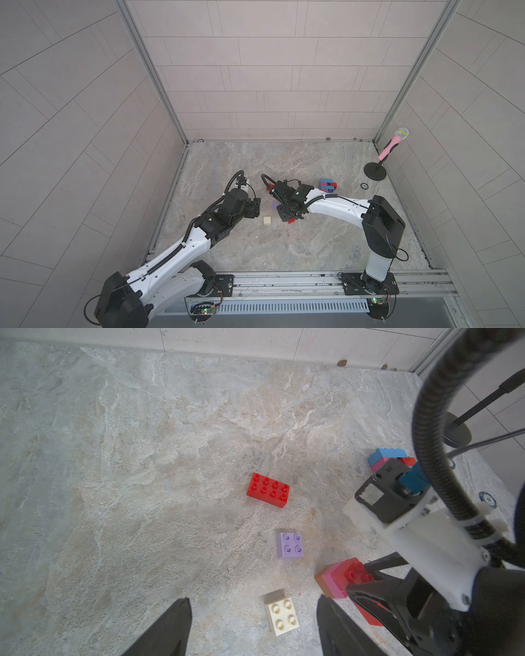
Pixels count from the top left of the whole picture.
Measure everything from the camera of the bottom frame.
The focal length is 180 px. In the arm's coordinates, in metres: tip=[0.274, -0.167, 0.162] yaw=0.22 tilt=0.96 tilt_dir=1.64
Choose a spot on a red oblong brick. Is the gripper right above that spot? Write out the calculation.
Red oblong brick: pixel (268, 489)
Going straight down, the gripper lands at: (229, 602)
Offset right in the image ~ 0.048 m
Offset up in the image ~ 0.141 m
Image right, in the arm's axes = (cos(yaw), sin(yaw)) = (cos(0.22), sin(0.22)) = (0.976, 0.218)
Image up, in the arm's axes = (-sin(yaw), cos(yaw)) = (-0.218, 0.976)
Move = offset right * image right + offset up * image up = 0.048 * (0.976, 0.218) + 0.141 * (-0.218, 0.976) = (0.016, 0.148) m
Goal = tip + move = (0.274, -0.167) + (0.016, 0.148) = (0.290, -0.019) m
Distance to move = sqrt(0.016**2 + 0.148**2) = 0.149 m
Lined up (within 0.02 m)? 0.149 >= 0.02, so no
